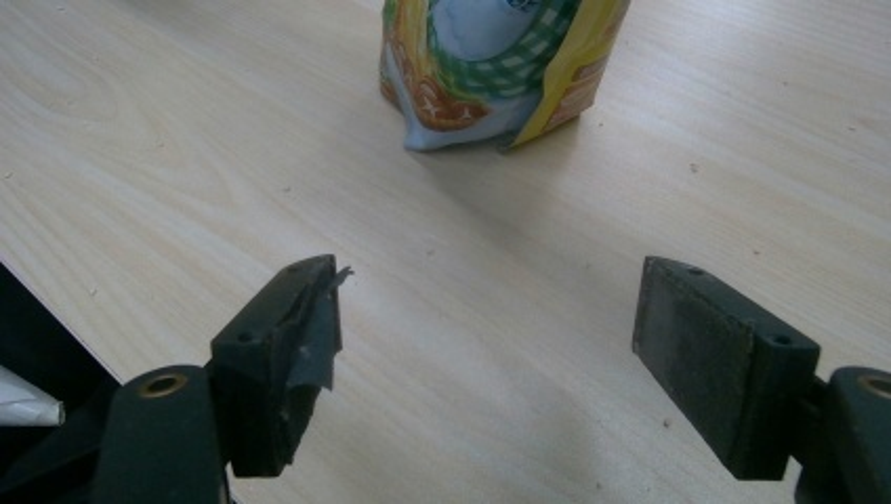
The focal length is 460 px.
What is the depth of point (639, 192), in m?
0.164
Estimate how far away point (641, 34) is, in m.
0.215
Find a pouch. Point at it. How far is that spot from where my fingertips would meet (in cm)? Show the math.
Where the fingertips would meet: at (480, 287), depth ≈ 11.2 cm
Pouch: at (494, 64), depth ≈ 13.2 cm
Forward = object depth - fingertip depth = 13.2 - 11.2 = 2.0 cm
Right of the fingertips ≈ 0.6 cm
Down from the fingertips ≈ -6.3 cm
Total distance = sqrt(forward^2 + right^2 + down^2) = sqrt(2.0^2 + 0.6^2 + (-6.3)^2) = 6.6 cm
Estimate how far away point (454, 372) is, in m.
0.135
